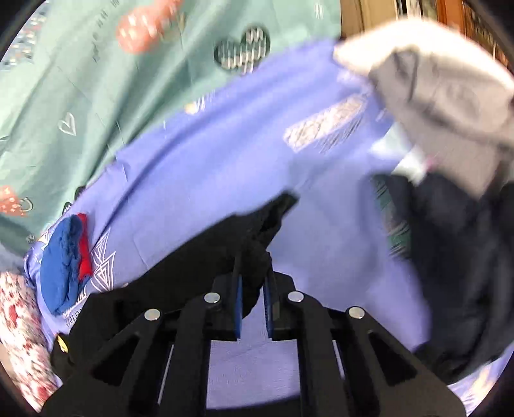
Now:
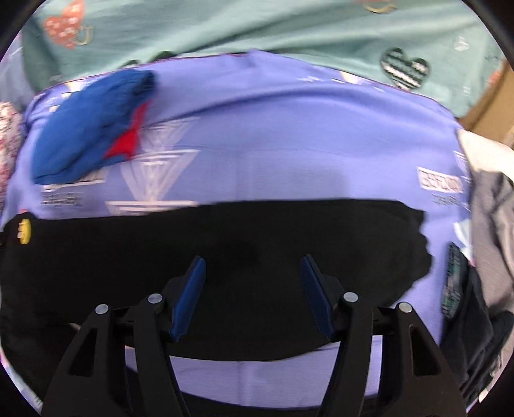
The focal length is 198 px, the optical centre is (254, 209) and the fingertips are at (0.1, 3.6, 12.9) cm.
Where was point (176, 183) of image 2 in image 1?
[113, 278]
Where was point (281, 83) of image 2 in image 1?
[142, 164]
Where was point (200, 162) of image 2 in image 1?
[118, 258]
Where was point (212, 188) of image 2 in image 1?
[130, 270]
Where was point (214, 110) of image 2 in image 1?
[115, 217]
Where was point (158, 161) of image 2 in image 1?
[103, 269]
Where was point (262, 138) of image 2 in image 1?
[142, 218]
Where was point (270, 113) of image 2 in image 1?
[142, 194]
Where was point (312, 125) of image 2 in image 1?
[168, 182]
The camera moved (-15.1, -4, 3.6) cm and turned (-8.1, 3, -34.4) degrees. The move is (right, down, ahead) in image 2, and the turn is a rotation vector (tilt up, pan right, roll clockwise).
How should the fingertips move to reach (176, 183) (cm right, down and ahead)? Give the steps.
Same point in image 1: (113, 278)
Lens distortion: too large to triangulate
Estimated depth ≈ 18.2 cm
Right of the camera ≈ -7.6 cm
Down from the camera ≈ -2.6 cm
Offset = (right, down, depth) - fingertips = (-7.6, -2.6, 18.2) - (0.1, 3.6, 12.9) = (-7.7, -6.2, 5.3) cm
Would closing now pinch that exact spot? no
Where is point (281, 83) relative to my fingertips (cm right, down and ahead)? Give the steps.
Same point in image 1: (142, 164)
Lens distortion: too large to triangulate
Estimated depth ≈ 21.9 cm
Right of the camera ≈ 3.6 cm
Down from the camera ≈ -16.6 cm
Offset = (right, down, depth) - fingertips = (3.6, -16.6, 21.9) - (0.1, 3.6, 12.9) = (3.5, -20.2, 9.0) cm
Would closing now pinch that exact spot? no
